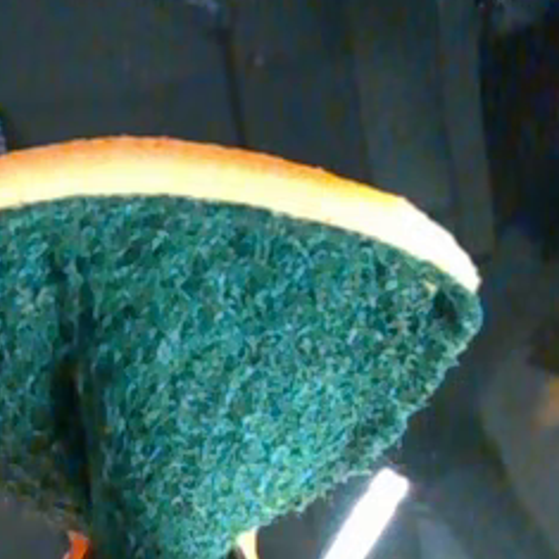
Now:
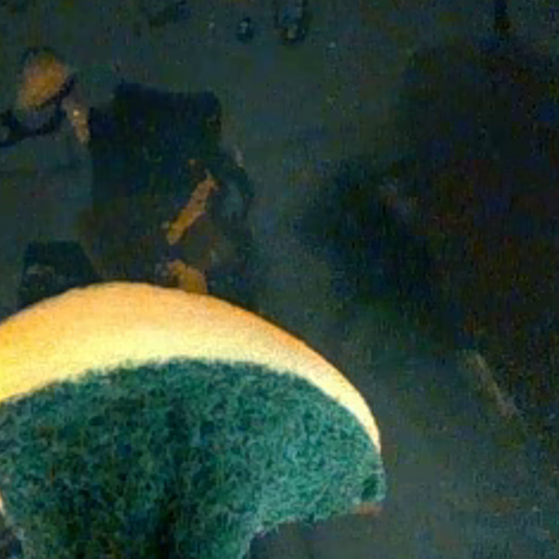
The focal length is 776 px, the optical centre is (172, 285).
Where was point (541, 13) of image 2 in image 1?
[251, 100]
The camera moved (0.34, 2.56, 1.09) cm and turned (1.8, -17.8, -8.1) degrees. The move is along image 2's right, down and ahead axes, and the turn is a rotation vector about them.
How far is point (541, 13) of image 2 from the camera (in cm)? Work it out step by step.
Same point in image 1: (251, 100)
Lens distortion: small
With the camera's turn undone = (251, 100) rotated by (-1.8, 17.8, 8.1) degrees = (536, 142)
Shift in y = 142 − 13 = 129 px
Pixels from centre = 142 − 285 = -143 px
Depth = (focal length × move down − pixels from centre × move ahead) ÷ shift = (776 × 2.56 − (-143) × 1.09) ÷ 129 = (1986.56 − (-155.87)) ÷ 129 = 2142.43 ÷ 129 = 16.6 cm
